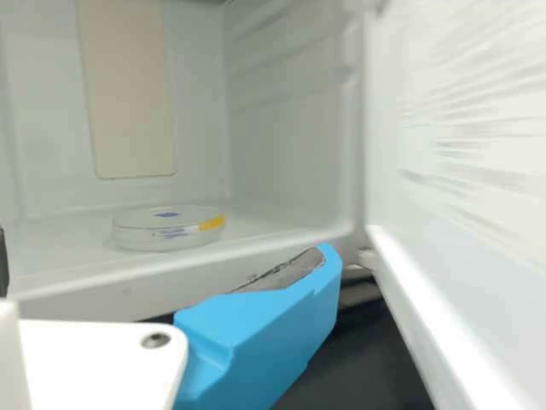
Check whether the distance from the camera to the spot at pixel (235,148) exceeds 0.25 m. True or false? true
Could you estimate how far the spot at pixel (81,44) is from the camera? 0.457 m
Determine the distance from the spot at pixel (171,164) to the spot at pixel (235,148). 0.092 m
